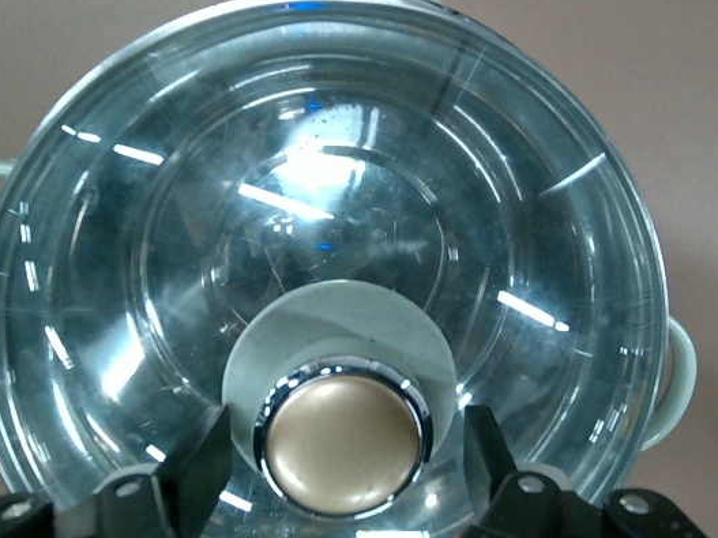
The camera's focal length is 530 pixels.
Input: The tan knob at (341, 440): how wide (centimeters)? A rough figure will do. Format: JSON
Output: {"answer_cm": 4}
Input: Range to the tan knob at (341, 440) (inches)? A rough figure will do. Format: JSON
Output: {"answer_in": 5}
